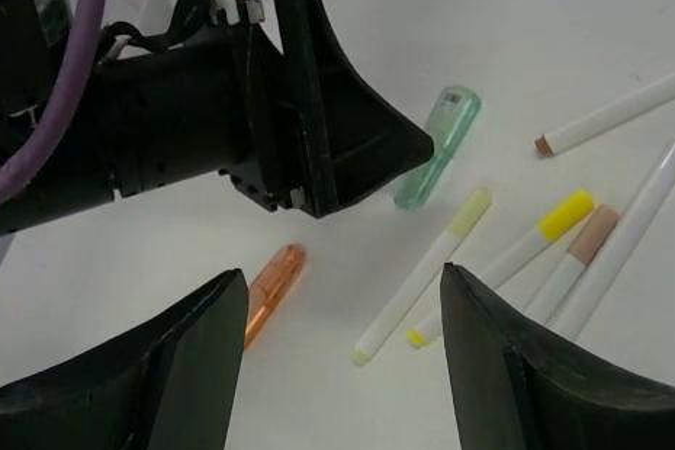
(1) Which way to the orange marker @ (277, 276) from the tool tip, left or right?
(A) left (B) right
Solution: A
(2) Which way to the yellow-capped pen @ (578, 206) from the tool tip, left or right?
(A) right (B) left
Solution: A
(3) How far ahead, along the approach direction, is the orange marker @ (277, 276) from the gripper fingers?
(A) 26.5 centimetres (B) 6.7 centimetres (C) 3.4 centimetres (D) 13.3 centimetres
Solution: D
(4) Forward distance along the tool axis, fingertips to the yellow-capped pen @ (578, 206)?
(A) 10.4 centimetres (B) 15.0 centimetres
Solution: A
